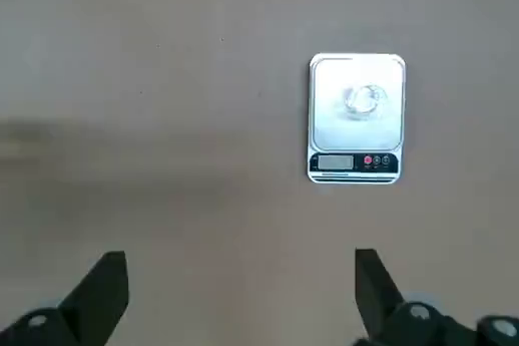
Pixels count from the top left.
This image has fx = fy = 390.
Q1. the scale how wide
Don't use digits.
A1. fourteen centimetres

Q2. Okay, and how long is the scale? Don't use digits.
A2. twenty centimetres

